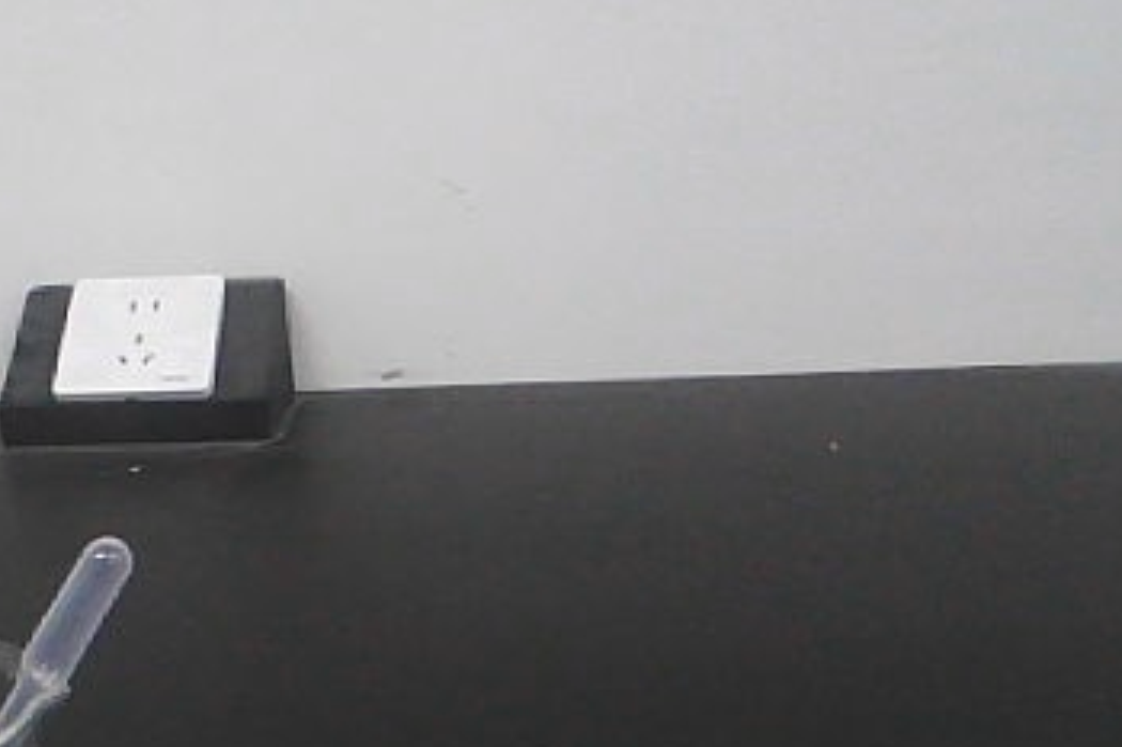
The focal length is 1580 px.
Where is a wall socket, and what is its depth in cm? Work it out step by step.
Pixel: (149, 351)
Opposite edges: (62, 338), (219, 338)
Span in pixels = 219 - 62 = 157 px
Actual span ~ 8.5 cm
Distance from the camera = focal length * actual span / span in pixels = 1580 * 8.5 / 157 = 85.5 cm
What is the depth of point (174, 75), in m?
0.847
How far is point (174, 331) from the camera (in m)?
0.849
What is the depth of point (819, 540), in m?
0.657
